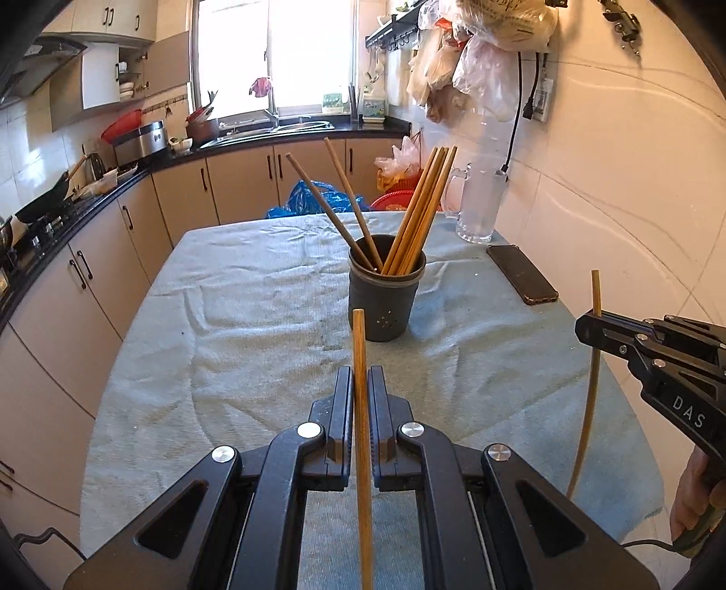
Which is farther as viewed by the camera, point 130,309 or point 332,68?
point 332,68

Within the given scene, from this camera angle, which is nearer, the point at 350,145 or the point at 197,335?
the point at 197,335

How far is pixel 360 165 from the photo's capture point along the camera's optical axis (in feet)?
4.420

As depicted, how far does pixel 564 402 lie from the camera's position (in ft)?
0.841

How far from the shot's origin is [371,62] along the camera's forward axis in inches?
50.38

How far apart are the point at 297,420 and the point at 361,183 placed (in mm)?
1391

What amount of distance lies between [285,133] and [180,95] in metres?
0.974

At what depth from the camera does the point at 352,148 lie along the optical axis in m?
1.278

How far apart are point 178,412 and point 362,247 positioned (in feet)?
0.912

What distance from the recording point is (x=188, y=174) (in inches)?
45.69

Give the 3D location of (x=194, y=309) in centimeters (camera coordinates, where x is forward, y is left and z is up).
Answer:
(35.7, 24.4, -1.0)

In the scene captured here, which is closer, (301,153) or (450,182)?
(450,182)

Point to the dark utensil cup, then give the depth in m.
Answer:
(386,290), 0.274 m

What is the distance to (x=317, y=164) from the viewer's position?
1.300 metres

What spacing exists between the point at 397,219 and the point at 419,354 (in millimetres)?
355

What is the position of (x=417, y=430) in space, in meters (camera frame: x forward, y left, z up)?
(0.078, -0.017, -0.039)

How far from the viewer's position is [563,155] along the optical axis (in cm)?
42.9

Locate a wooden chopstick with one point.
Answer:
[360,408]

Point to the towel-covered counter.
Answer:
(226, 341)

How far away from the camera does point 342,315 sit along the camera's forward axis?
1.187 feet
